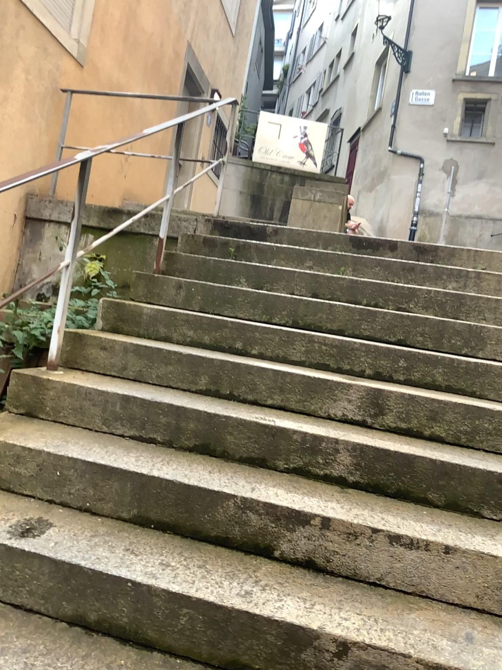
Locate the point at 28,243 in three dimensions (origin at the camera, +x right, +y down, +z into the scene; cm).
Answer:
(-169, -64, 426)

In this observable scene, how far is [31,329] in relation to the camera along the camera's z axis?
115 inches

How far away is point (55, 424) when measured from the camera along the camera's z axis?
215cm

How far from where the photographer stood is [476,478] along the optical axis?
1.85 m

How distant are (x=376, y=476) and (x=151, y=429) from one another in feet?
2.70

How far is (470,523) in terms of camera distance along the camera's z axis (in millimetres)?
1708

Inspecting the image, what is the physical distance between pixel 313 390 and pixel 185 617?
1.10m

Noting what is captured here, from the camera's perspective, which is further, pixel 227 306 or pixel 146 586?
pixel 227 306

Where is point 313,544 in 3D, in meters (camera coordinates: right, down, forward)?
(0.19, 0.63, 1.62)

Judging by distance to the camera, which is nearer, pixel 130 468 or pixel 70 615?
pixel 70 615

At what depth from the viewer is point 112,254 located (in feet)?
12.2

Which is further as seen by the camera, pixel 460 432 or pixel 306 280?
pixel 306 280

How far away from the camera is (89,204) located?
4.90m

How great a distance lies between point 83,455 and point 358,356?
4.32ft

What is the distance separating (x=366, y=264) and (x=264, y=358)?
47.5 inches

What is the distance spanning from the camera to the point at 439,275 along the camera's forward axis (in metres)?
3.37

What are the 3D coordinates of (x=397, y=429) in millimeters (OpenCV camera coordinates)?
(571, 393, 2158)

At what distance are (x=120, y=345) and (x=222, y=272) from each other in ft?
3.38

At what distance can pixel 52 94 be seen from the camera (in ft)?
14.5

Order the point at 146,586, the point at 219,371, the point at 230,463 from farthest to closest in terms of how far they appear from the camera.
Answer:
the point at 219,371 > the point at 230,463 > the point at 146,586

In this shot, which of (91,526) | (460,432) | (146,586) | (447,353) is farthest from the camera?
(447,353)

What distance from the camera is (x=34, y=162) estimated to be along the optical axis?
4.27m

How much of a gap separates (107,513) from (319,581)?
2.25ft
